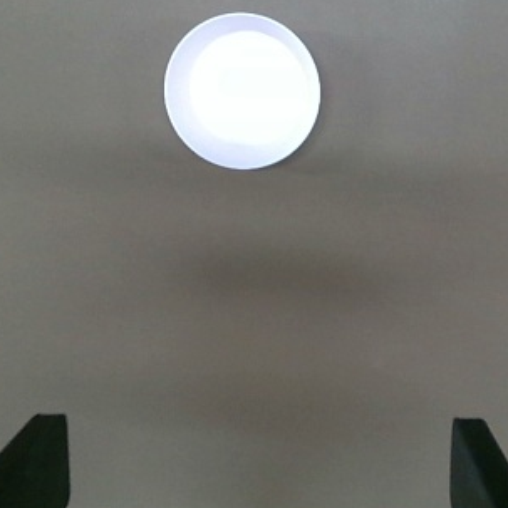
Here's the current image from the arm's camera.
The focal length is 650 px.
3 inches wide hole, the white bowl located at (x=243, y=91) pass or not no
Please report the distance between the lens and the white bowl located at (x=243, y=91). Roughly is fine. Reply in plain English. The distance from the camera to the white bowl located at (x=243, y=91) is 55 centimetres.
